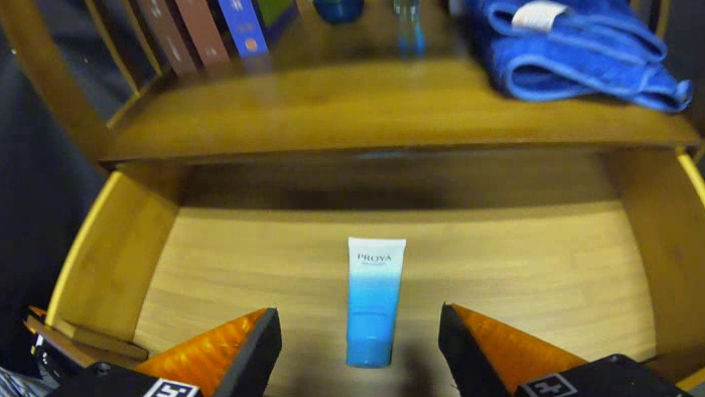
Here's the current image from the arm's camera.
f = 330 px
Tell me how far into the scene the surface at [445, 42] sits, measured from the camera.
28.7 cm
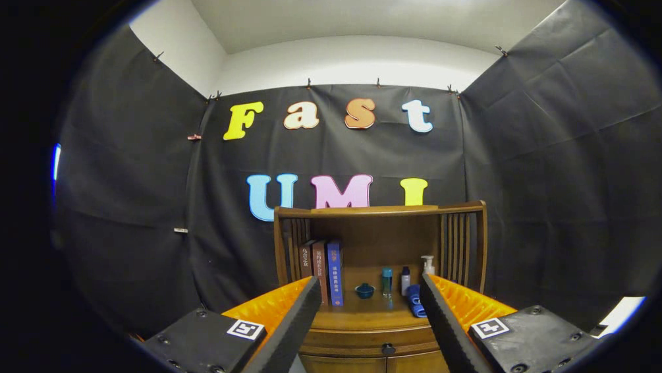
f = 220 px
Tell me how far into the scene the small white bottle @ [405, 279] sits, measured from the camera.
67.7 cm
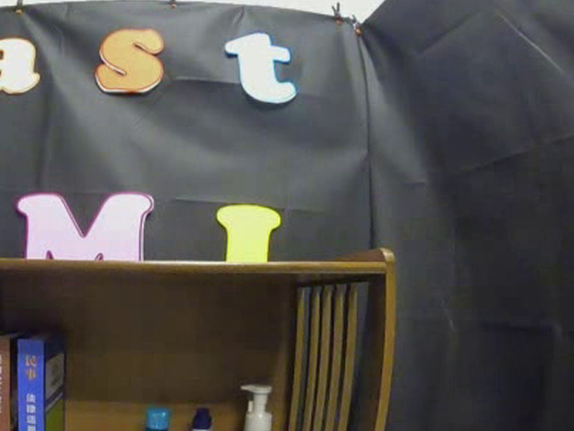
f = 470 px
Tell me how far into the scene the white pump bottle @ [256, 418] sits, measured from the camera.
66.0 cm
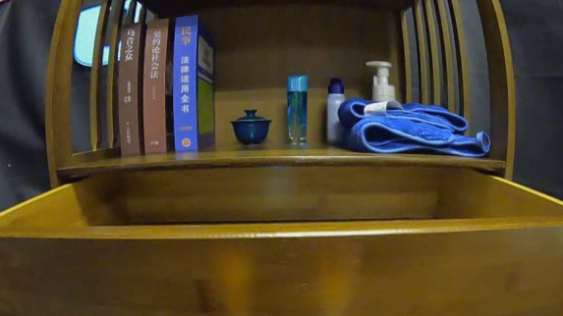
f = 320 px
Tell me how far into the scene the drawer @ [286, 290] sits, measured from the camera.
12.5 cm
